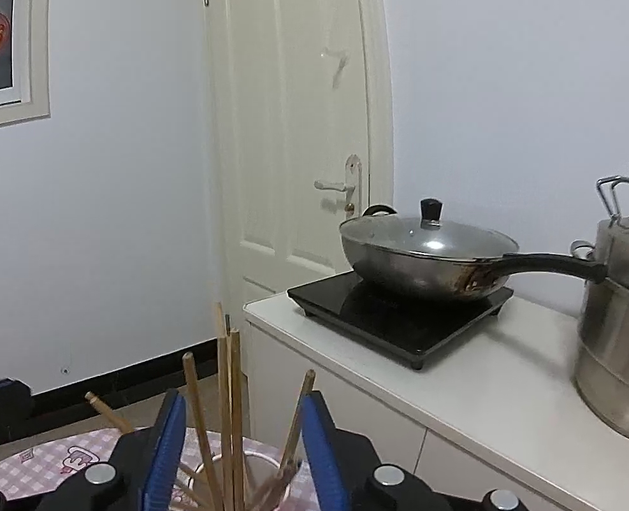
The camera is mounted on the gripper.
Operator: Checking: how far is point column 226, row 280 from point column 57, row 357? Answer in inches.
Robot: I'd say 33.8 in.
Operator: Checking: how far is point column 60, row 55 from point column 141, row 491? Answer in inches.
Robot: I'd say 67.0 in.
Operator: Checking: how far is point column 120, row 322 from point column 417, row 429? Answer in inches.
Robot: I'd say 59.6 in.
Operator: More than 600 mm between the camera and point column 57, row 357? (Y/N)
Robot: Y.
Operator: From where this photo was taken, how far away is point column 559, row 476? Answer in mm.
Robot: I'd estimate 306 mm.
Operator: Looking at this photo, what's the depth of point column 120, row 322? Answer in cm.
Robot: It's roughly 158.2 cm from the lens.
